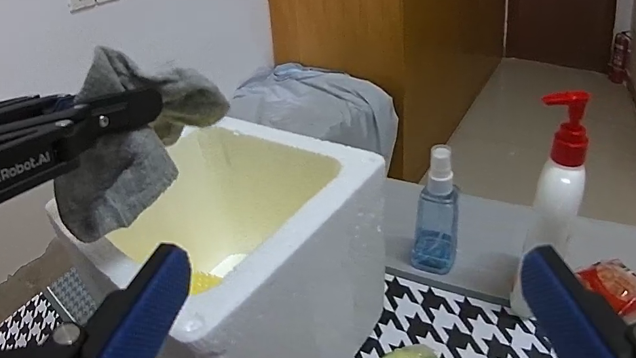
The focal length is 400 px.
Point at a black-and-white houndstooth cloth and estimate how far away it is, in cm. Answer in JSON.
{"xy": [485, 335], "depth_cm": 30.0}
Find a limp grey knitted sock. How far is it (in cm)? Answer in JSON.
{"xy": [118, 178], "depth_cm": 17.5}
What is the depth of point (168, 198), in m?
0.301
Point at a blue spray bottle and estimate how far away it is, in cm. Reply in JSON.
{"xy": [434, 210], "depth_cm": 35.1}
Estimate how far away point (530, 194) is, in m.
1.709
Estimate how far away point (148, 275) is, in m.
0.087
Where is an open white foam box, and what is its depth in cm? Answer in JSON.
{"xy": [282, 315], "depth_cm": 18.5}
